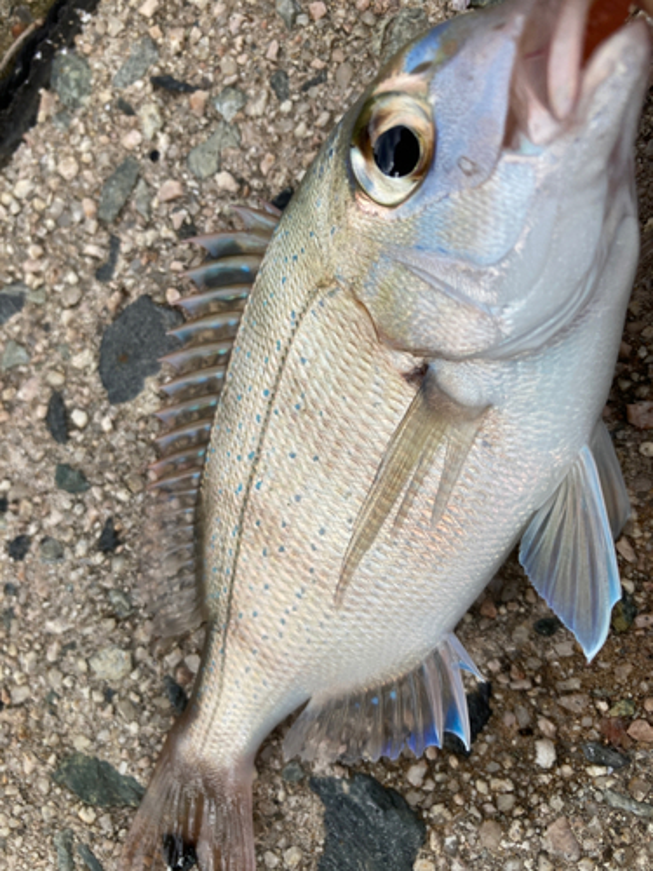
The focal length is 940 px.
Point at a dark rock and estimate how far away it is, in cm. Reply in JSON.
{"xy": [134, 347], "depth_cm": 17.6}
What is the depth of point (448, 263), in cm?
11.4
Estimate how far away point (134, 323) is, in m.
0.18
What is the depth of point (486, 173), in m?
0.11
